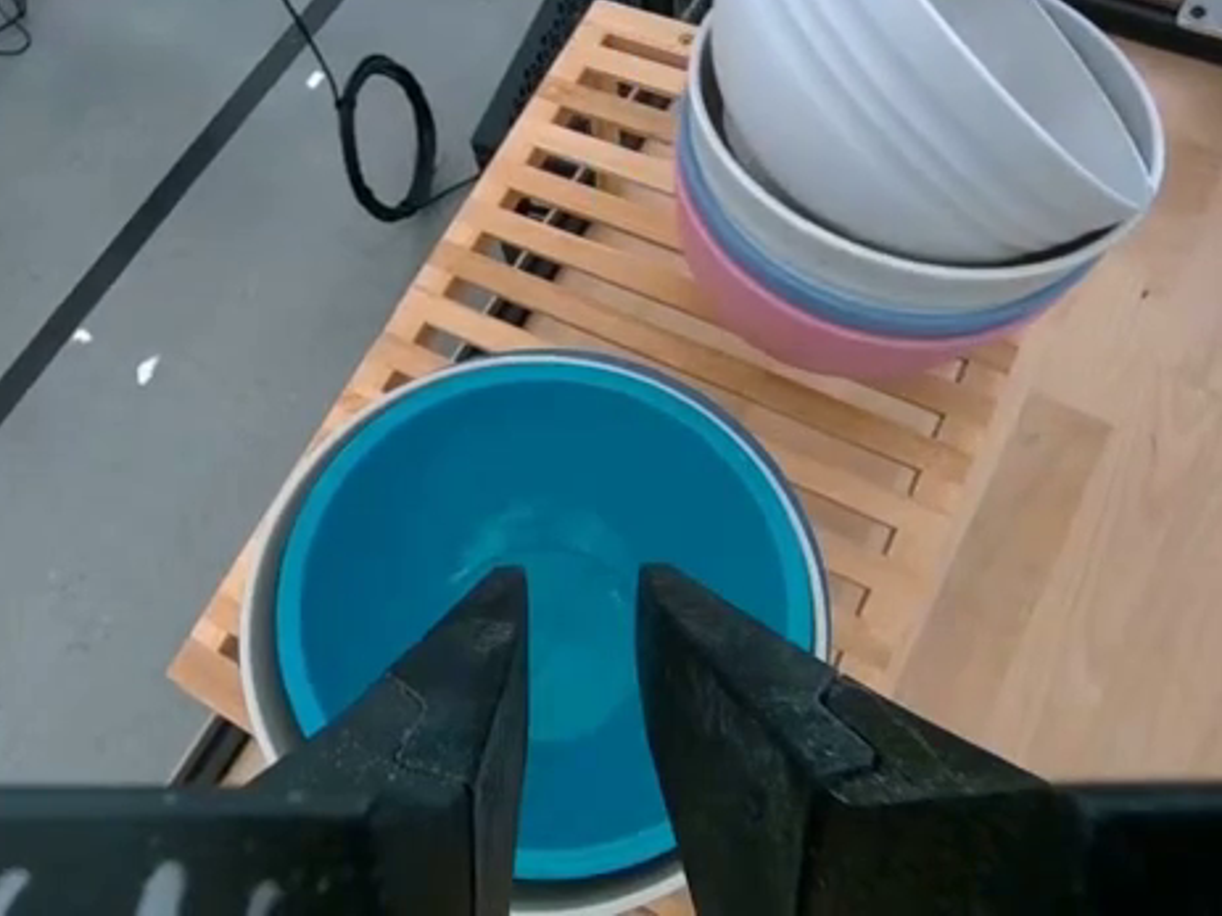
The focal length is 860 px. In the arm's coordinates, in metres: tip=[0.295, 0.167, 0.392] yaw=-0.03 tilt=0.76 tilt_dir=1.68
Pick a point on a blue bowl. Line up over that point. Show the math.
Blue bowl: at (848, 304)
Spot straight below the gripper: (638, 764)
Error right in the image ≈ 0.077 m
Error up in the image ≈ 0.122 m
Image right, in the arm's axes = (cos(yaw), sin(yaw)) = (cos(-0.03), sin(-0.03)) = (1.000, -0.030)
Image up, in the arm's axes = (-sin(yaw), cos(yaw)) = (0.030, 1.000)
Move = error right · image right + error up · image up = 0.077 · (1.000, -0.030) + 0.122 · (0.030, 1.000) = (0.081, 0.120) m
Target = tip + move = (0.295, 0.167) + (0.081, 0.120) = (0.376, 0.287) m
Length of the move = √(0.081² + 0.120²) = 0.145 m
Lined up before the move (within 0.02 m)? 0.145 ≥ 0.02, so no
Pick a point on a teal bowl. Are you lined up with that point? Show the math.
Teal bowl: at (539, 537)
Spot straight below the gripper: (638, 764)
Error right in the image ≈ -0.028 m
Error up in the image ≈ 0.063 m
Image right, in the arm's axes = (cos(yaw), sin(yaw)) = (cos(-0.03), sin(-0.03)) = (1.000, -0.030)
Image up, in the arm's axes = (-sin(yaw), cos(yaw)) = (0.030, 1.000)
Move = error right · image right + error up · image up = -0.028 · (1.000, -0.030) + 0.063 · (0.030, 1.000) = (-0.026, 0.064) m
Target = tip + move = (0.295, 0.167) + (-0.026, 0.064) = (0.269, 0.231) m
Length of the move = √((-0.026)² + 0.064²) = 0.069 m
Lined up (within 0.02 m)? 0.069 ≥ 0.02, so no
